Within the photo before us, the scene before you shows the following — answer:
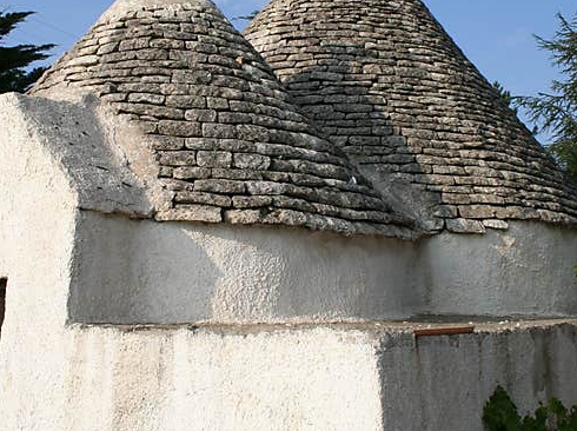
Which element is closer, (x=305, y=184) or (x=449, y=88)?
(x=305, y=184)

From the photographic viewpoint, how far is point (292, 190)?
6537 mm

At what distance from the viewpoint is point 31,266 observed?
18.5 feet

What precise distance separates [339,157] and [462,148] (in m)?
1.85

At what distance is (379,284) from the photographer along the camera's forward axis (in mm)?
7108

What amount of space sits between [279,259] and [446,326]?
1773 mm

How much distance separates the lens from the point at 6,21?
17412 mm

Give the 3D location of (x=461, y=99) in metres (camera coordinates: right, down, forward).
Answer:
(2.12, -1.43, 9.41)

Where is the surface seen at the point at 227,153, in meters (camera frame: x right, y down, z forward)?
(-0.53, -0.54, 6.62)

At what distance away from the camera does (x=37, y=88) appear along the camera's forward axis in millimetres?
8289

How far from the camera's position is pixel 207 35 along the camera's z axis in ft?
25.9

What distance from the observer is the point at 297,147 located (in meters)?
7.15

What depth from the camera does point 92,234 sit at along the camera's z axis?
5.61 m

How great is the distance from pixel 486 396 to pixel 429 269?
283 cm

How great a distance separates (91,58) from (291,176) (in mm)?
2580

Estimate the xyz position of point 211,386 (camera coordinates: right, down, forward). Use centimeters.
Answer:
(-47, 104, 465)

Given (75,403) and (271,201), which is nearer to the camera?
(75,403)

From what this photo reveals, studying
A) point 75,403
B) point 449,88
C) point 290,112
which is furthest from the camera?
point 449,88

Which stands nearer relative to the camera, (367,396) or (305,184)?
(367,396)

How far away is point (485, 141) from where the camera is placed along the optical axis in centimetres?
893

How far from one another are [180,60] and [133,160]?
1534 millimetres

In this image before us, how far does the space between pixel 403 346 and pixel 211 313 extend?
209 cm

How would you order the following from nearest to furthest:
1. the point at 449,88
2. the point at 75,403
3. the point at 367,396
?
1. the point at 367,396
2. the point at 75,403
3. the point at 449,88
